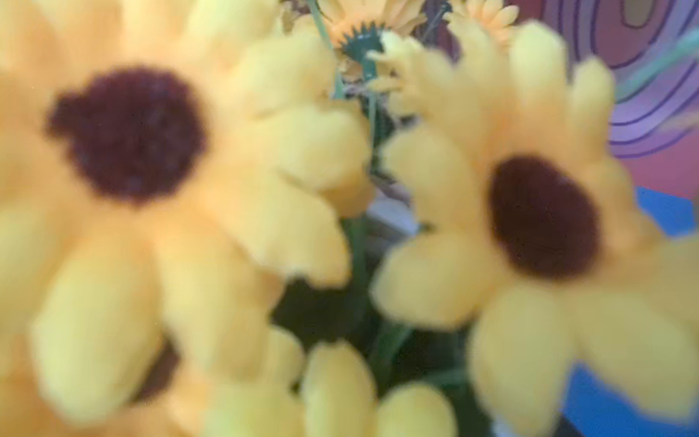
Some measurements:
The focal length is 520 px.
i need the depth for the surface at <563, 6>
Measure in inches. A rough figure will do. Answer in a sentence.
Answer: From the viewpoint of this photo, the surface at <563, 6> is 20 inches away.
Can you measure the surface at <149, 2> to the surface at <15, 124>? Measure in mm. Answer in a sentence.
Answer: The Euclidean distance from the surface at <149, 2> to the surface at <15, 124> measures 24 millimeters.
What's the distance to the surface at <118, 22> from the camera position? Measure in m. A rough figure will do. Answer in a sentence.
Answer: Along the camera's viewing axis, the surface at <118, 22> is 0.07 meters out.
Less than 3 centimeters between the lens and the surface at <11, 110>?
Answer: No.
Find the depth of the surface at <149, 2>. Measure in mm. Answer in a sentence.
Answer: The surface at <149, 2> lies at roughly 69 millimeters from the camera.
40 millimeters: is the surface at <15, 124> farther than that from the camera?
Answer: Yes.
